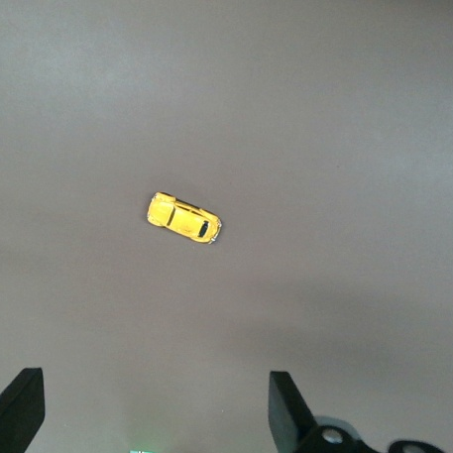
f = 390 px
(1) up/down in my cam frame to face the yellow beetle car seen at (x=192, y=222)
Solution: up
(2) Moving forward 0.82 meters along where it's aimed, does the hand stay short of the yellow beetle car seen at (x=192, y=222)? (Y/N)
Solution: N
(3) Check whether the yellow beetle car seen at (x=192, y=222) lies right of the TCP. (Y/N)
Solution: Y
